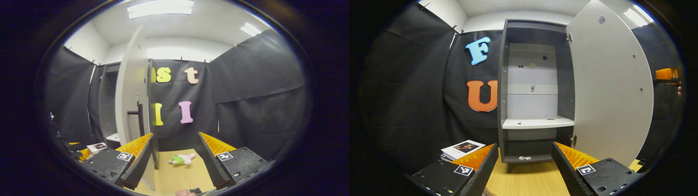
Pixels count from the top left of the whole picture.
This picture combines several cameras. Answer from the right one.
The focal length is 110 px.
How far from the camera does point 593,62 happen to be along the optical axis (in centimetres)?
32.9

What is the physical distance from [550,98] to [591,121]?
41.7 cm

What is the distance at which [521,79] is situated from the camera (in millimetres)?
730

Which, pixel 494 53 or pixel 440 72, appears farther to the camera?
pixel 494 53

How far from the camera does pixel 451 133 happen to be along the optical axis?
2.540ft

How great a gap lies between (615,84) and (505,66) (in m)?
0.533

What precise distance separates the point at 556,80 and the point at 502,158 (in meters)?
0.662

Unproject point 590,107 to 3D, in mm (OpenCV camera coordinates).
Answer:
(261, 43, 357)

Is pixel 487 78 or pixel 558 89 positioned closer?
pixel 558 89

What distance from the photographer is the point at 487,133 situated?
81.8cm

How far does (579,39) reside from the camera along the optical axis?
14.97 inches

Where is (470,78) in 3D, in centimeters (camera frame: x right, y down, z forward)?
(-48.0, -20.5, 87.9)

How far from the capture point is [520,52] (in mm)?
740

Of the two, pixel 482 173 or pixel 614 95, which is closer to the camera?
pixel 482 173

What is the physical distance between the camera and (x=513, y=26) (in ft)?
1.545

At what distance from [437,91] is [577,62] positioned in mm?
1034

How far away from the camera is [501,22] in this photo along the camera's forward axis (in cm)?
106.4
